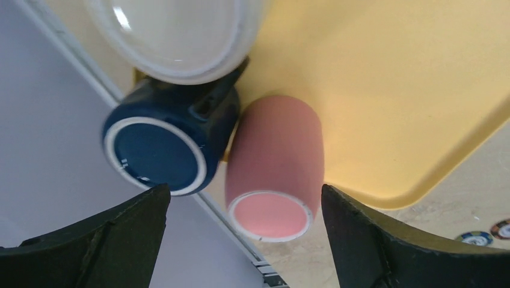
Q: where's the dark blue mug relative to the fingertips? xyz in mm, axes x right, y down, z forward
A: [-57, -25, 19]
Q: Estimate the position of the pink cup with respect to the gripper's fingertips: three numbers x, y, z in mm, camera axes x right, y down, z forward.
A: [17, -18, 23]
